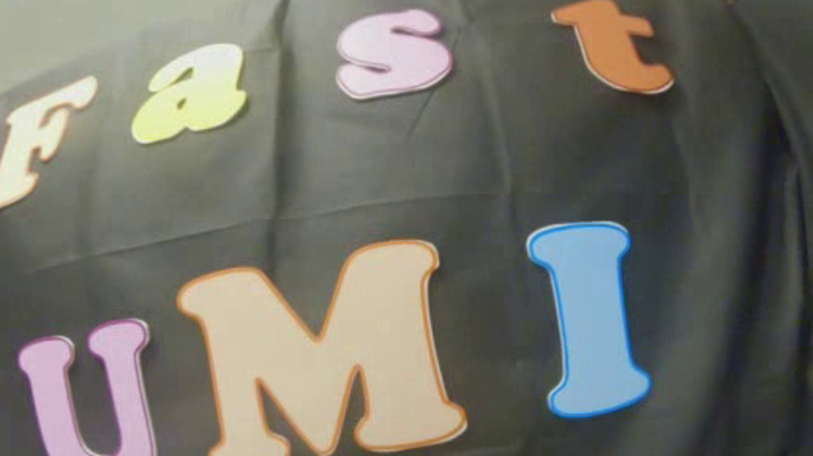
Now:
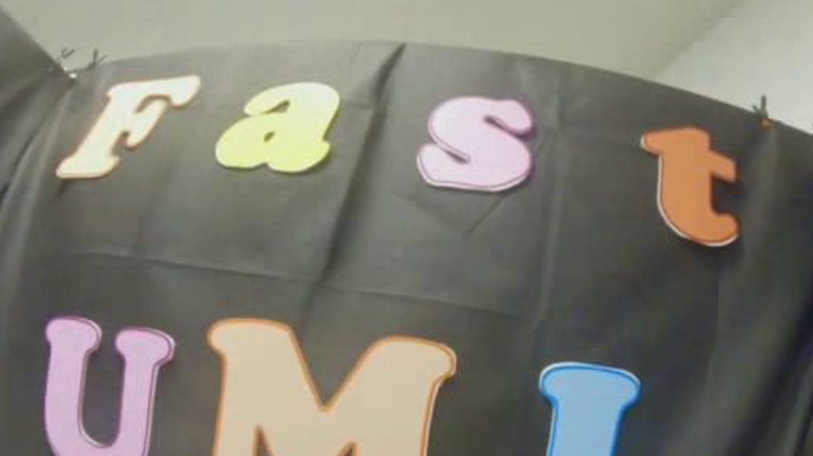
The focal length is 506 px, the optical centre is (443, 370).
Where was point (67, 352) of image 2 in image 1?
[45, 375]
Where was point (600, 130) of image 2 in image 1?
[509, 15]
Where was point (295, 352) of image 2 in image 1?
[271, 291]
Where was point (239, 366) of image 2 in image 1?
[218, 324]
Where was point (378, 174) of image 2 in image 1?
[301, 104]
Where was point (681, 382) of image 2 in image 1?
[667, 223]
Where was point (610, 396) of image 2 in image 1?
[602, 250]
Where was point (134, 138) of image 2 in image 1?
[47, 150]
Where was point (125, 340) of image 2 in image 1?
[98, 340]
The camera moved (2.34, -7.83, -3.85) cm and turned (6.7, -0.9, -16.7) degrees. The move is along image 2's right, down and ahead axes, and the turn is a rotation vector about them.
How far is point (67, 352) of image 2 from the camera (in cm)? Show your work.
Match in image 1: (45, 375)
Lens distortion: too large to triangulate
Depth by eye ≈ 70.4 cm
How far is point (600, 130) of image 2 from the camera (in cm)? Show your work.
Match in image 1: (509, 15)
Lens distortion: too large to triangulate
Depth by eye ≈ 81.7 cm
